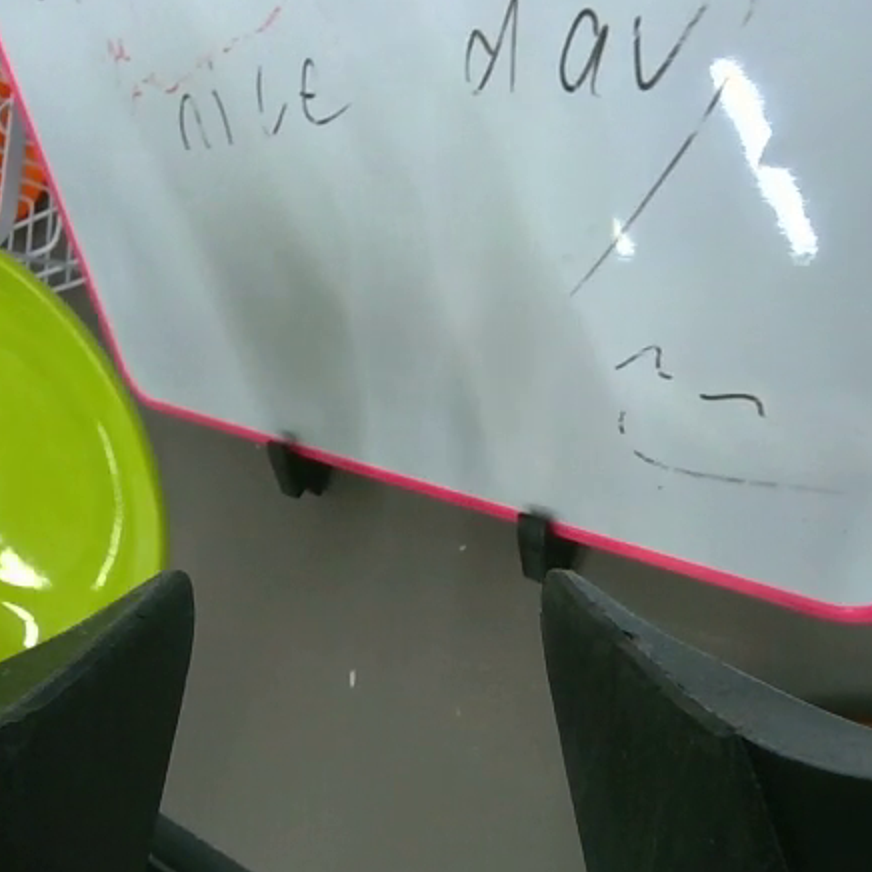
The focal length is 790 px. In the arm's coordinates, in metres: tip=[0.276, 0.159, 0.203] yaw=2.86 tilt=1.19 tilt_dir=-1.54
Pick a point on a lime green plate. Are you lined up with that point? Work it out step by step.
Lime green plate: pixel (15, 519)
Going straight down, the gripper lands at: (674, 615)
Error right in the picture ≈ -0.153 m
Error up in the picture ≈ 0.029 m
Picture right, in the arm's axes = (cos(yaw), sin(yaw)) = (cos(2.86), sin(2.86)) = (-0.961, 0.278)
Picture up, in the arm's axes = (-sin(yaw), cos(yaw)) = (-0.278, -0.961)
Move = error right × picture right + error up × picture up = -0.153 × (-0.961, 0.278) + 0.029 × (-0.278, -0.961) = (0.139, -0.070) m
Target = tip + move = (0.276, 0.159) + (0.139, -0.070) = (0.415, 0.089) m
Distance to move = √(0.139² + (-0.070)²) = 0.156 m
Lined up (within 0.02 m)? 0.156 ≥ 0.02, so no
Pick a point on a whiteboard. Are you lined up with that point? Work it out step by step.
Whiteboard: pixel (647, 269)
Going straight down, the gripper lands at: (674, 615)
Error right in the picture ≈ 0.029 m, ignoring height (the point only appears left of the landing spot because of the viewpoint)
Error up in the picture ≈ 0.094 m
Picture right, in the arm's axes = (cos(yaw), sin(yaw)) = (cos(2.86), sin(2.86)) = (-0.961, 0.278)
Picture up, in the arm's axes = (-sin(yaw), cos(yaw)) = (-0.278, -0.961)
Move = error right × picture right + error up × picture up = 0.029 × (-0.961, 0.278) + 0.094 × (-0.278, -0.961) = (-0.054, -0.082) m
Target = tip + move = (0.276, 0.159) + (-0.054, -0.082) = (0.222, 0.077) m
Distance to move = √((-0.054)² + (-0.082)²) = 0.098 m
Lined up (within 0.02 m)? 0.098 ≥ 0.02, so no
